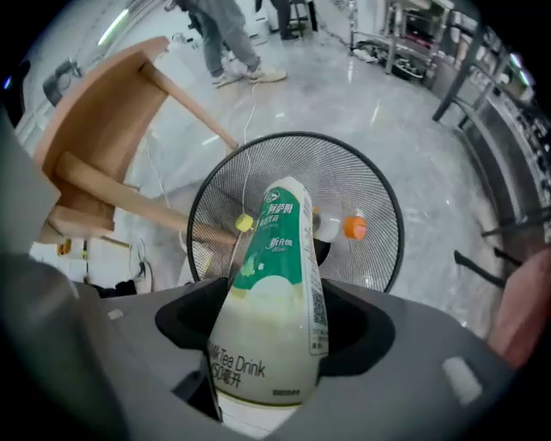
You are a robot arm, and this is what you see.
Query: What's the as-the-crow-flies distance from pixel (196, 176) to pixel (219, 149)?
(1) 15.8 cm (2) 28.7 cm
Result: (1) 15.8 cm
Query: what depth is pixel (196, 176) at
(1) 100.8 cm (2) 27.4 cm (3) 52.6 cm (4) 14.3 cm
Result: (3) 52.6 cm
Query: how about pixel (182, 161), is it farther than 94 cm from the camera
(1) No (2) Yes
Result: (1) No
